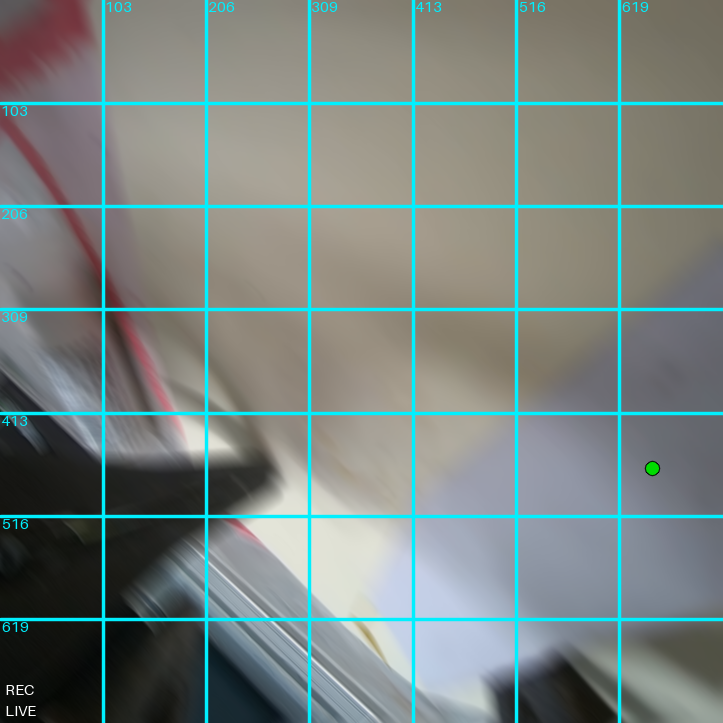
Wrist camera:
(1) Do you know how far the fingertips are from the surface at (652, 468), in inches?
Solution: 2.8 inches.
